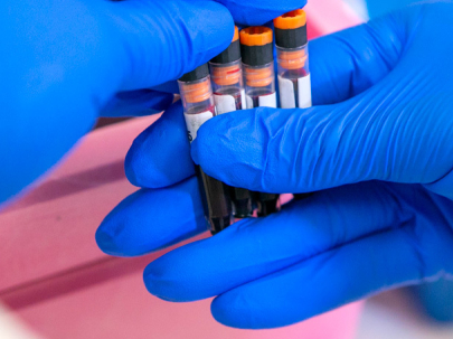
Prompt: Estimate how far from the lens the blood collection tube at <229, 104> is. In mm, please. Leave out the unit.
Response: 254

